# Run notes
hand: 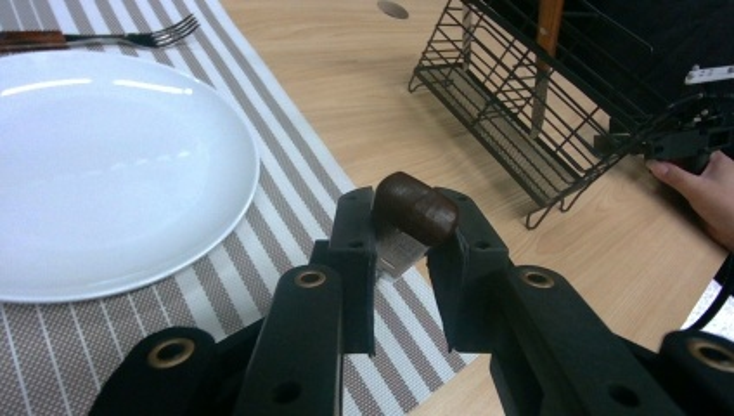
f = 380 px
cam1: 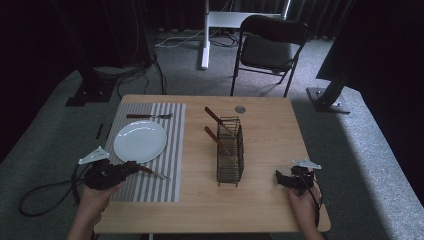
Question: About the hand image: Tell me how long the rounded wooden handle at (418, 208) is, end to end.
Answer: 1.9 cm

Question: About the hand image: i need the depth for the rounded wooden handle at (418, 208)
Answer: 8.4 cm

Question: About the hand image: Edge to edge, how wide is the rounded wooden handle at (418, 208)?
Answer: 1.1 cm

